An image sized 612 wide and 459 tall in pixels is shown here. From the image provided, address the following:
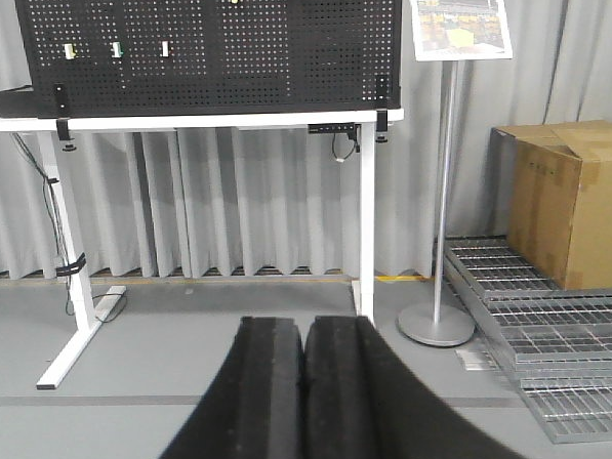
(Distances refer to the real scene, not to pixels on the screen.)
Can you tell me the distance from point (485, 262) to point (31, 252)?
6.469 feet

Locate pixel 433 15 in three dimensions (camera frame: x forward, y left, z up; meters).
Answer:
(1.496, -0.376, 0.633)

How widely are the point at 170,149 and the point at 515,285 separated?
141.5 cm

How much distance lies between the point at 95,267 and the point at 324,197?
1.10m

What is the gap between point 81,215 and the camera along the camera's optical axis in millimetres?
2231

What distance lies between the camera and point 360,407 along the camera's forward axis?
0.283ft

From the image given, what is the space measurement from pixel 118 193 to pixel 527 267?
1.69m

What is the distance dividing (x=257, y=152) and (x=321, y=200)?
33.8 cm

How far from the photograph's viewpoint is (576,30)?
2039 millimetres

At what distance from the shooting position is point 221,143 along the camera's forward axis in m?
2.08

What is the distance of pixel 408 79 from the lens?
78.01 inches

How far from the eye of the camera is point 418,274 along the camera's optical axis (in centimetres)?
228.2

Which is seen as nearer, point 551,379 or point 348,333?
point 348,333

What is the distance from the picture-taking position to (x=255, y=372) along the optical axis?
9.4cm

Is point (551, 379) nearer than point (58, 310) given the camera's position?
Yes

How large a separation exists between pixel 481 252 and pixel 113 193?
5.132 feet

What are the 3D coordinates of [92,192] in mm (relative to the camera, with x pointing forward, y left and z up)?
(2195, 921, 162)

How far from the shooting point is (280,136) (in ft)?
6.72

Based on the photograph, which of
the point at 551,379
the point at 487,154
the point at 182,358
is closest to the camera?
the point at 551,379

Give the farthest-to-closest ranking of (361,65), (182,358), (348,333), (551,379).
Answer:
(182,358), (551,379), (361,65), (348,333)

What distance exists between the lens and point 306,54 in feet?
4.44

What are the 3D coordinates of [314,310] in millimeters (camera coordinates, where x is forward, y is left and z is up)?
(2025, -33, -325)

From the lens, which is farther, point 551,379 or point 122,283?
point 122,283
